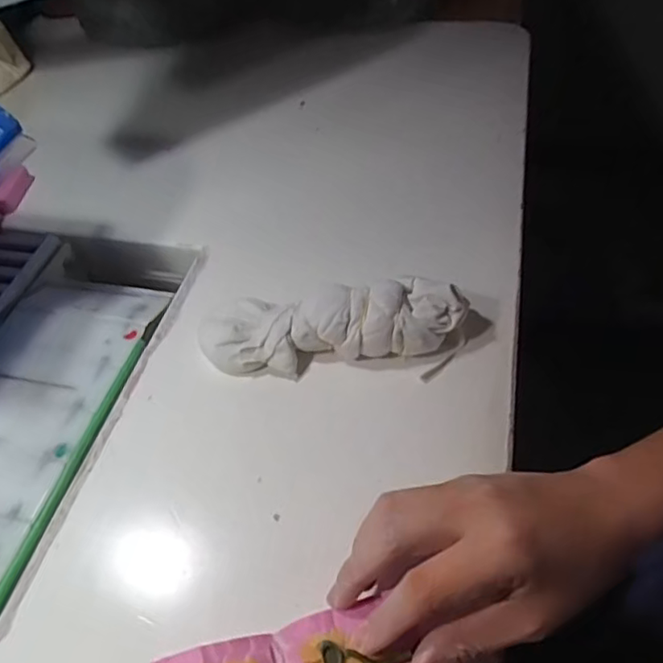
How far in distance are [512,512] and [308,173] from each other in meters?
0.43

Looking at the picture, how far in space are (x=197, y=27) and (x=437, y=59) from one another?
314 mm

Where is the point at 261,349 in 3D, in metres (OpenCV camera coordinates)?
(-0.047, 0.012, 0.404)

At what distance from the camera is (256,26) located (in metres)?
0.76

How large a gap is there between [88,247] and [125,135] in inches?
6.49

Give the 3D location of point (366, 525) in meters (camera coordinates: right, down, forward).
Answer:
(0.017, 0.095, 0.292)

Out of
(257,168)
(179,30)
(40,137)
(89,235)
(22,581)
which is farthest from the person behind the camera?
(179,30)

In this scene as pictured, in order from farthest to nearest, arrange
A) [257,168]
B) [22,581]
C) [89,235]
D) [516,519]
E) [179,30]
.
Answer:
[179,30]
[257,168]
[89,235]
[22,581]
[516,519]

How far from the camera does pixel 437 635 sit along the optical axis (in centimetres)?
27.3

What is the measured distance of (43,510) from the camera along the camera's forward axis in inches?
13.85

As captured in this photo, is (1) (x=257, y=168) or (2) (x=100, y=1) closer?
(1) (x=257, y=168)

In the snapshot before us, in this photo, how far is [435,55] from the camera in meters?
0.70

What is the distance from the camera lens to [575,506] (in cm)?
27.8

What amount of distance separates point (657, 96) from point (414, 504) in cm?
103.7

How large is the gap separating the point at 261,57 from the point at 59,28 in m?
0.31

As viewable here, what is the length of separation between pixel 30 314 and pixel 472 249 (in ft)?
1.47

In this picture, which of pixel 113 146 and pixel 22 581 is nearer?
pixel 22 581

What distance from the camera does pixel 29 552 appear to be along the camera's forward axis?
0.34 meters

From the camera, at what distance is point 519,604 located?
0.27 meters

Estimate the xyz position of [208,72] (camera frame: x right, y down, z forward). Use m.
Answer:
(-0.171, -0.362, 0.823)

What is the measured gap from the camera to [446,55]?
2.303ft

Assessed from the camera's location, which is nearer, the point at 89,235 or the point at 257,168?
the point at 89,235

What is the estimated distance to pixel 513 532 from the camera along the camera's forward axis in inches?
10.06
